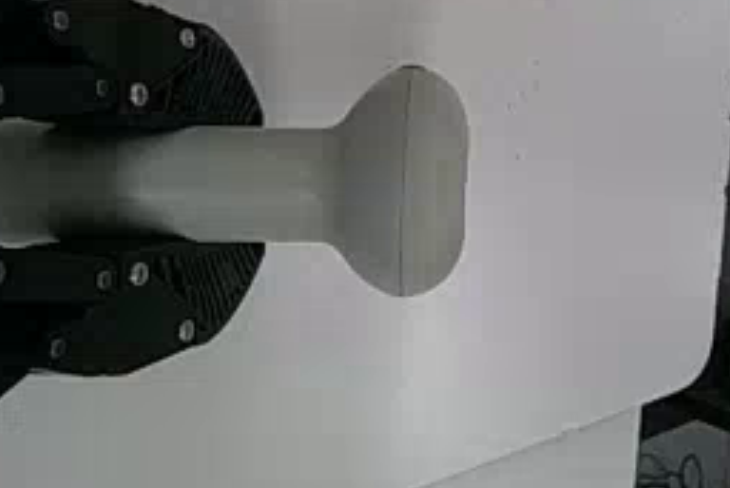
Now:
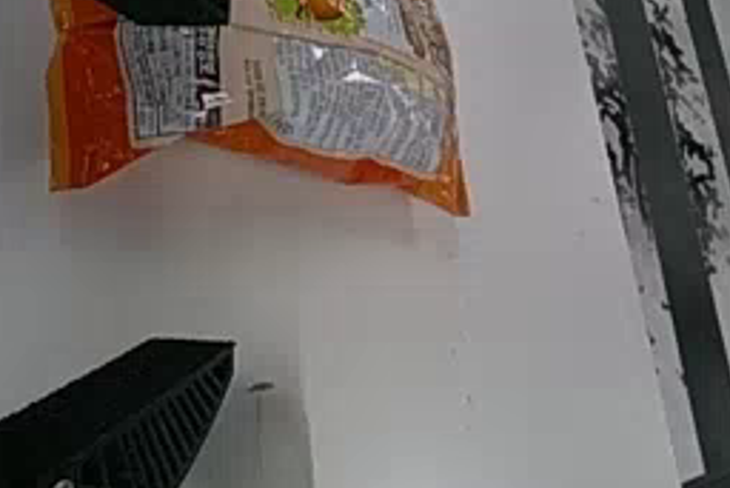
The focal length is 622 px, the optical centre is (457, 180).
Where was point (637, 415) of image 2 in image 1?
[697, 203]
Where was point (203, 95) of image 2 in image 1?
out of view
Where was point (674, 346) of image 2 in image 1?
[727, 157]
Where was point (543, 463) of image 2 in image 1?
[592, 227]
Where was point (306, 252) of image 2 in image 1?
out of view
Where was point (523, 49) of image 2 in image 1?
out of view
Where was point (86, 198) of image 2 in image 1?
out of view
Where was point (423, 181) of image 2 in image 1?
out of view
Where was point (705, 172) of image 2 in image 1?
out of view
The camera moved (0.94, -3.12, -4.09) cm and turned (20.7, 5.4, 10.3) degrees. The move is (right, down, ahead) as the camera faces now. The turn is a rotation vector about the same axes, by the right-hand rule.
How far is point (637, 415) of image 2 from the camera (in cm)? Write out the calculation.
Same point in image 1: (697, 203)
Lens distortion: small
Without the rotation = (697, 203) rotated by (-20.7, -5.4, -10.3) degrees = (667, 394)
Shift in x = 667 - 637 = 30 px
Pixels from centre = 667 - 457 = 210 px
Depth = (focal length * move right - pixels from centre * move ahead) / shift = (622 * 0.94 - 210 * (-4.09)) / 30 = (584.68 - (-858.9)) / 30 = 1443.58 / 30 = 48.1 cm
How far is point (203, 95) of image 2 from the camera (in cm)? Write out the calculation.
Same point in image 1: out of view, so can't triangulate
Depth by eye ≈ 25.6 cm
